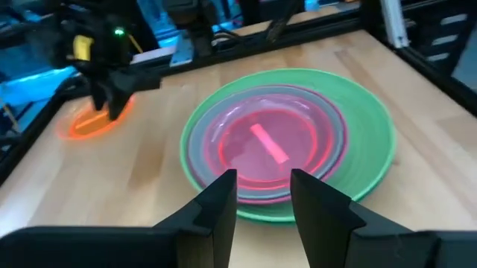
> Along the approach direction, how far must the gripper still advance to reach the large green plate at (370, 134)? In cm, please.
Approximately 17.5 centimeters.
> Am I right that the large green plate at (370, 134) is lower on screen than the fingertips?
No.
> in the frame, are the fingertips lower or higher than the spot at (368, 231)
Higher.
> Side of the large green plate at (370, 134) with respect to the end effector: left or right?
Right.
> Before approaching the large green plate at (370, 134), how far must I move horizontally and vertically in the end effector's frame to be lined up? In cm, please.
14.4 centimeters to the right, 4.0 centimeters down.
